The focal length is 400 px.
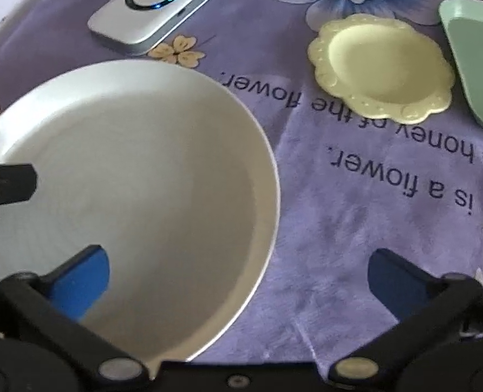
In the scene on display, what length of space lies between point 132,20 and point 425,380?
277mm

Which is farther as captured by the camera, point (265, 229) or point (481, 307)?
point (265, 229)

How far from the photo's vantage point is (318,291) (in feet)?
0.61

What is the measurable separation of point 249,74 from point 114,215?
122 millimetres

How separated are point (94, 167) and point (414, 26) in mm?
245

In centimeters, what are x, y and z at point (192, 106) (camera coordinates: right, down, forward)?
(-2.8, -4.9, 21.9)

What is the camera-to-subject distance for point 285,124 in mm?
228

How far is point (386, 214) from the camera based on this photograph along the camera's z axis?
0.658 ft

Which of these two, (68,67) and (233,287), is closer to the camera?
(233,287)

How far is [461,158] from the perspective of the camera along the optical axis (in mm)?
211

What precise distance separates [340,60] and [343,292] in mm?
148

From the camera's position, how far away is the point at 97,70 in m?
0.23

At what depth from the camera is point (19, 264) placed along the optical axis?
0.628 ft

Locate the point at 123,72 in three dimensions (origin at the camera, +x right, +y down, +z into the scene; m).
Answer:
(-0.072, -0.075, 0.231)

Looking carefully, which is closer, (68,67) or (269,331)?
(269,331)

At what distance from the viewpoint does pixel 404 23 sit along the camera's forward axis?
0.26m

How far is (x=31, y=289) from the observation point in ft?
0.26
